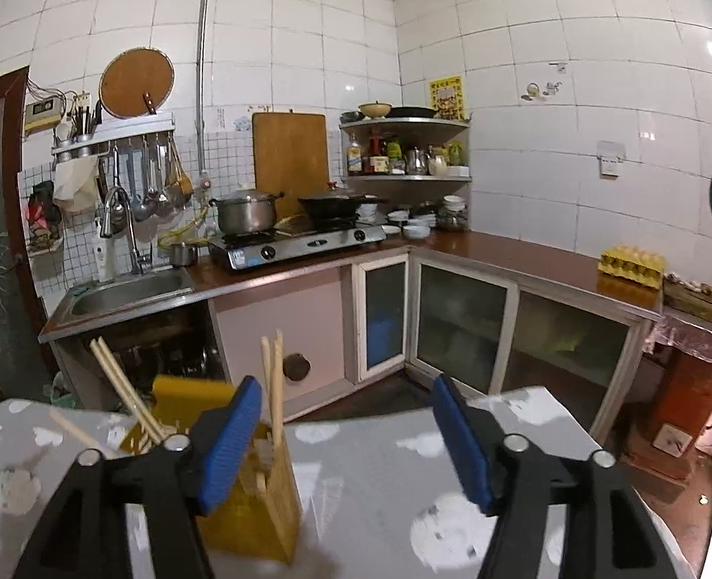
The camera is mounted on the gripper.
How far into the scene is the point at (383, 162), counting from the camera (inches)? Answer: Somewhere near 67.7 in.
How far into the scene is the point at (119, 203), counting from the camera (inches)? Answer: Somewhere near 41.2 in.
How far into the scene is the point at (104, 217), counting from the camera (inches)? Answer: Somewhere near 35.0 in.
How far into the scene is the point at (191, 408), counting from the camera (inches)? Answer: Somewhere near 9.9 in.
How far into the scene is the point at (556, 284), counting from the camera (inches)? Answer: Somewhere near 37.4 in.
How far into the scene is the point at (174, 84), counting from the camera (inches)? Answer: Somewhere near 44.6 in.
